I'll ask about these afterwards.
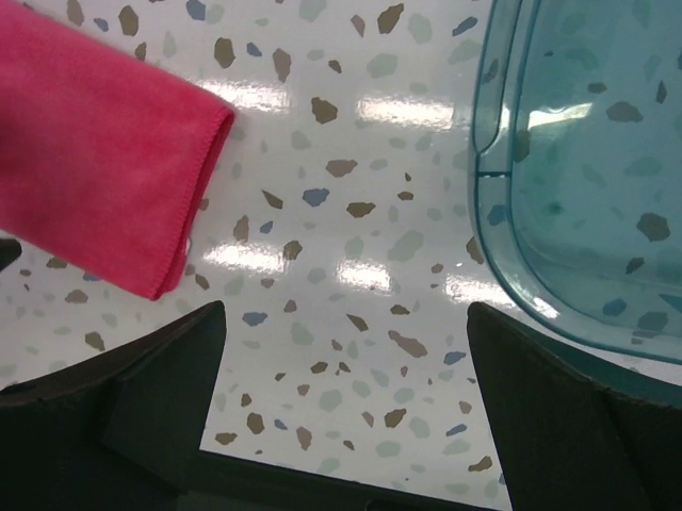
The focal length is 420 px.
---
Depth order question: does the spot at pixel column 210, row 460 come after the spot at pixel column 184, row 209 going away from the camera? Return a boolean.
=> True
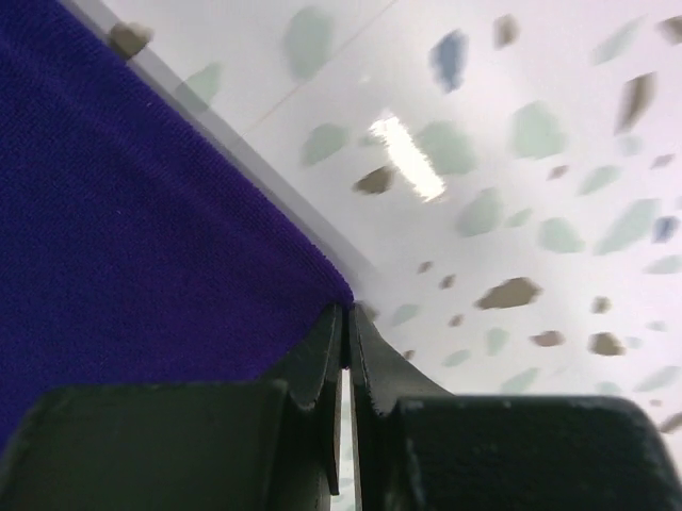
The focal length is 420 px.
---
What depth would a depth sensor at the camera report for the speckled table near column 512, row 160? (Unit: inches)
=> Looks like 5.6 in.
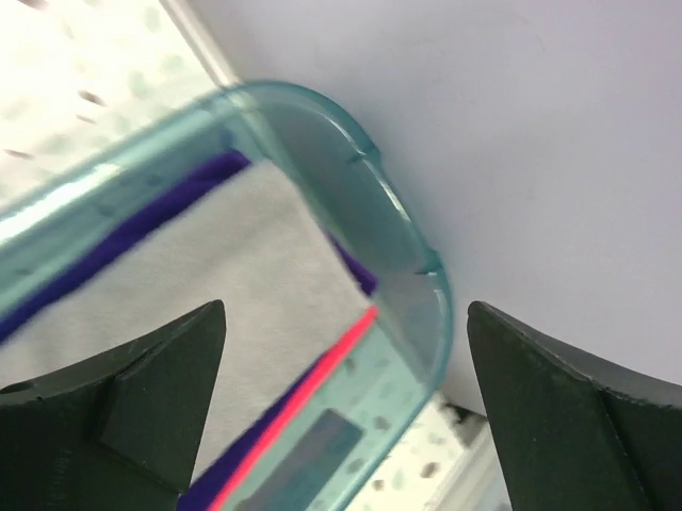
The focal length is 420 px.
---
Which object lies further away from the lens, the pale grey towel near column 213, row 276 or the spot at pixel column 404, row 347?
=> That would be the spot at pixel column 404, row 347.
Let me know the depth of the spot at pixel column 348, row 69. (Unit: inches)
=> Roughly 10.2 in from the viewpoint.
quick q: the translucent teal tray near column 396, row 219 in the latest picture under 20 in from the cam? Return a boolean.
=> True
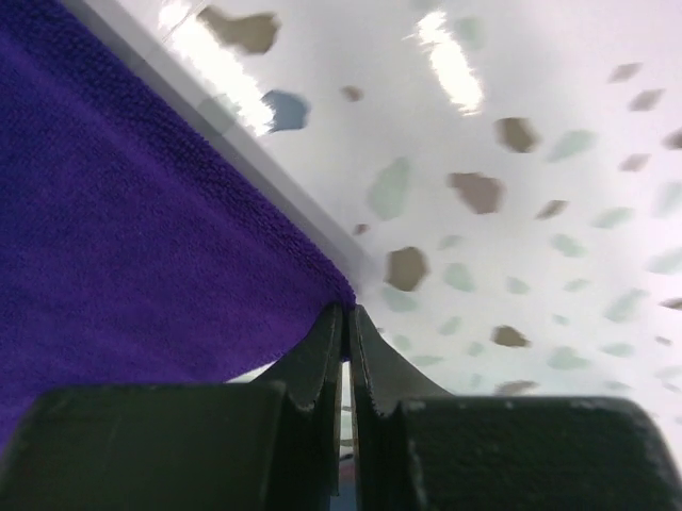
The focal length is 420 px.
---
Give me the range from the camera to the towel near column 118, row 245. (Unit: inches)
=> It's 5.9 in away.
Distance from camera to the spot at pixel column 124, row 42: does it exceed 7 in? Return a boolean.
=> False
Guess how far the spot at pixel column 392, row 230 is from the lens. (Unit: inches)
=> Its depth is about 5.6 in.
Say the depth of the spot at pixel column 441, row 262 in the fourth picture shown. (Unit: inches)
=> 6.0 in from the camera.
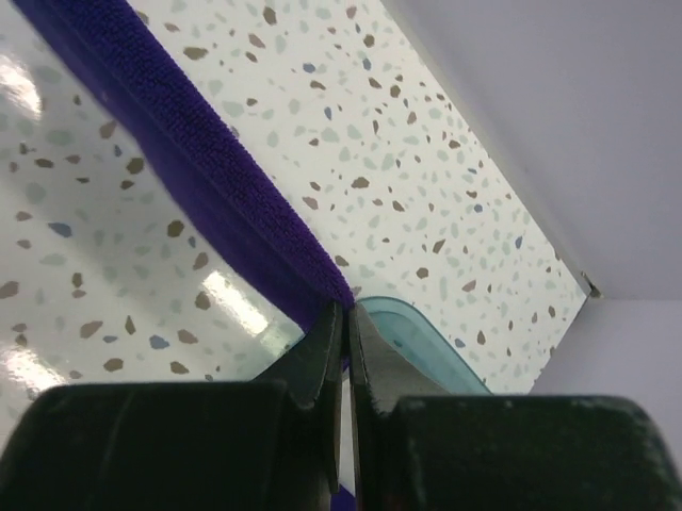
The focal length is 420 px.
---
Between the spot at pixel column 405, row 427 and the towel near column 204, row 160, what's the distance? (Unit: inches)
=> They're about 4.6 in apart.
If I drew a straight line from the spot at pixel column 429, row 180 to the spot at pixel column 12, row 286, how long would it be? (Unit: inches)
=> approx 18.4 in
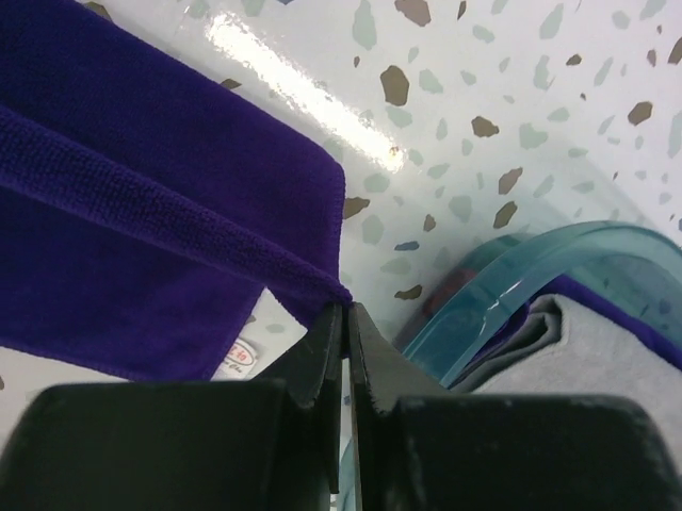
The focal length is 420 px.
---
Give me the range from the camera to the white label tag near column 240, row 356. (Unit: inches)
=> Depth: 10.4 in.
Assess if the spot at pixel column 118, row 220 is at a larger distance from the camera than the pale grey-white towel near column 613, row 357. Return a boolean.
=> False
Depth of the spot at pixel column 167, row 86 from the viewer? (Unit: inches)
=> Maybe 7.6 in.
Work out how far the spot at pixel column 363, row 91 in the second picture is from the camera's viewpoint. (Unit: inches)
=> That's 5.0 in.
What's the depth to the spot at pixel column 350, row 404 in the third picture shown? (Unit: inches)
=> Estimated at 14.8 in.
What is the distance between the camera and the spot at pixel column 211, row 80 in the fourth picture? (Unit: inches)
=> Looks like 4.4 in.
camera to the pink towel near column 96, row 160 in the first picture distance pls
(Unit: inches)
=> I'd estimate 11.4 in.
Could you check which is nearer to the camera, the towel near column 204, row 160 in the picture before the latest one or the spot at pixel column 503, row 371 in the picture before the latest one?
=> the towel near column 204, row 160 in the picture before the latest one
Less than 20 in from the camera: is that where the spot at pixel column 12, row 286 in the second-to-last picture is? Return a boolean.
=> True
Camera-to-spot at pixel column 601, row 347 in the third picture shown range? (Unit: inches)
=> Estimated at 10.4 in.
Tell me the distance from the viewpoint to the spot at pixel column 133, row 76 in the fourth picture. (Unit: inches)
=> Estimated at 4.3 in.
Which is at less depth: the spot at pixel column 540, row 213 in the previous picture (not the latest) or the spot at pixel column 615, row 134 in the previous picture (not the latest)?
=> The spot at pixel column 615, row 134 in the previous picture (not the latest) is in front.
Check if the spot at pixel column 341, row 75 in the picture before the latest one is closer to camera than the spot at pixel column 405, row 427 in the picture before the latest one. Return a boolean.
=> False
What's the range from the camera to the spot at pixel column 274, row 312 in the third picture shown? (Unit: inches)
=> 10.9 in, roughly.
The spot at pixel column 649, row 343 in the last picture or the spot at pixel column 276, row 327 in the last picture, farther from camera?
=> It's the spot at pixel column 649, row 343 in the last picture.
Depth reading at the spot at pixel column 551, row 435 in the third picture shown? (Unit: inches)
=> Roughly 3.5 in.
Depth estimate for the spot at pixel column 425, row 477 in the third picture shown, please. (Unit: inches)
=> Maybe 16.7 in.
